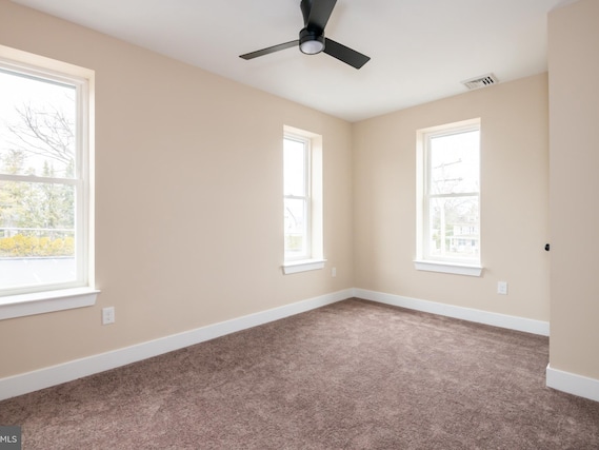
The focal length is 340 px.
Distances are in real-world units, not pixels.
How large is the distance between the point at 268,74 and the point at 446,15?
163 cm

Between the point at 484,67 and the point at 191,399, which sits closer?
the point at 191,399

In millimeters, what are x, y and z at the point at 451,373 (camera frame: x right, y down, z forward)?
(1148, 1128, 2611)

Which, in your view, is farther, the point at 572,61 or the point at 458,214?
the point at 458,214

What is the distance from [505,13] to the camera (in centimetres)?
244

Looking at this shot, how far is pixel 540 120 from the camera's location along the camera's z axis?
11.3ft

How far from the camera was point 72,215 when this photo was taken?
255 centimetres

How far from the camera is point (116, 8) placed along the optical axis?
2279 mm

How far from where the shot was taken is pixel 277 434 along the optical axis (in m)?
1.82

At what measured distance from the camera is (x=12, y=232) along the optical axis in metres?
2.28

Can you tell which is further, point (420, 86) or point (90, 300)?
point (420, 86)

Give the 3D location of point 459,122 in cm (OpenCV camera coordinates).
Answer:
(186, -119, 401)

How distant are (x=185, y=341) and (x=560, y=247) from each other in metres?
3.06

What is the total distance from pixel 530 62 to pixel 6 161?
4.39 metres

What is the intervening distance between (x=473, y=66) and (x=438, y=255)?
2.19 metres

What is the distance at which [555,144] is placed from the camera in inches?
94.2

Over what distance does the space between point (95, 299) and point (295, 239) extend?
2.49 meters

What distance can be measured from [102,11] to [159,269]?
198cm

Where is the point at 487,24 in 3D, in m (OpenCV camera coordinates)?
(1.40, -1.49, 2.57)

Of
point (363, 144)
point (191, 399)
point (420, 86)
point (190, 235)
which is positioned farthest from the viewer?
point (363, 144)

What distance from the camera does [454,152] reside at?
4231 millimetres

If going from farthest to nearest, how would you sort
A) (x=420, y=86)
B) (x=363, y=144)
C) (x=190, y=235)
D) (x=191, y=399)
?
(x=363, y=144) → (x=420, y=86) → (x=190, y=235) → (x=191, y=399)

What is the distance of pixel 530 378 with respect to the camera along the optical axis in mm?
2540
